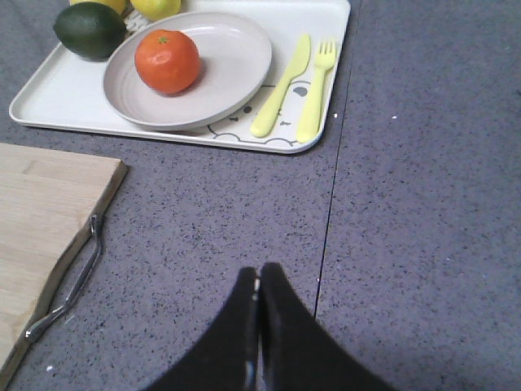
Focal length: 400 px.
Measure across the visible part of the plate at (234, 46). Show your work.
Real size ~ 19.8 cm
Opposite edges: (104, 92), (271, 50)
Size in pixels = sqrt((271 - 104)**2 + (92 - 50)**2) = 172 px
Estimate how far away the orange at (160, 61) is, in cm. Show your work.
Real size ~ 7.1 cm
Opposite edges: (134, 61), (199, 61)
Size in pixels = 199 - 134 = 65 px
Distance = focal length * real size / size in pixels = 400 * 7.1 / 65 = 43.7 cm
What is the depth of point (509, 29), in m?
0.468
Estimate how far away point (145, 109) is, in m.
0.465
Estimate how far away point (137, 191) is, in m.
0.401
